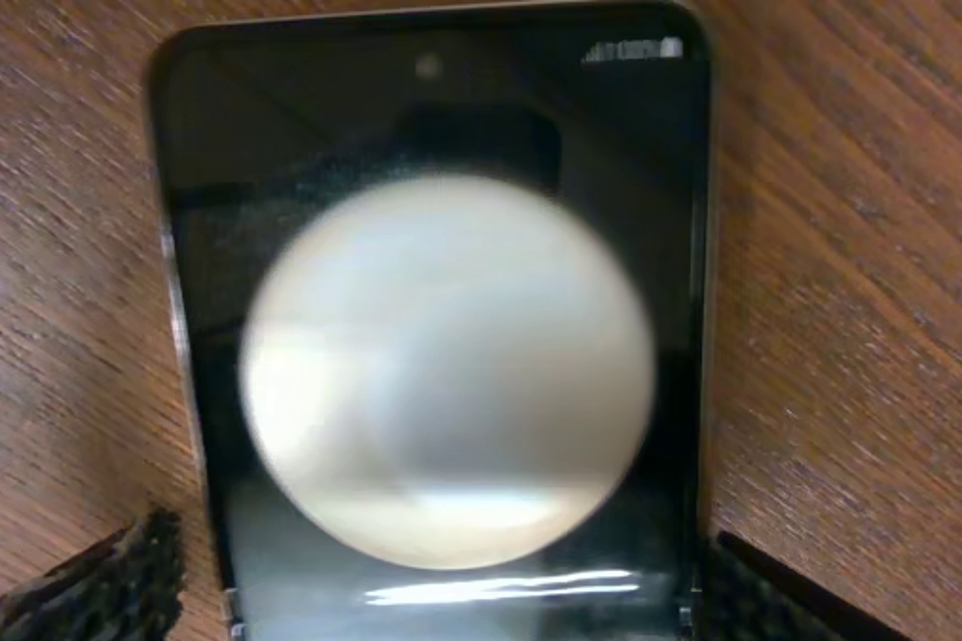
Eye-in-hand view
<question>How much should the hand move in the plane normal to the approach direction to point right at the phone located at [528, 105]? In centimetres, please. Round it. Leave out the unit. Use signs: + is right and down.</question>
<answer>1, -6</answer>
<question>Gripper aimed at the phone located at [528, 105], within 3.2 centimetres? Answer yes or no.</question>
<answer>no</answer>
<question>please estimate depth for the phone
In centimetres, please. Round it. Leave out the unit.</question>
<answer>8</answer>
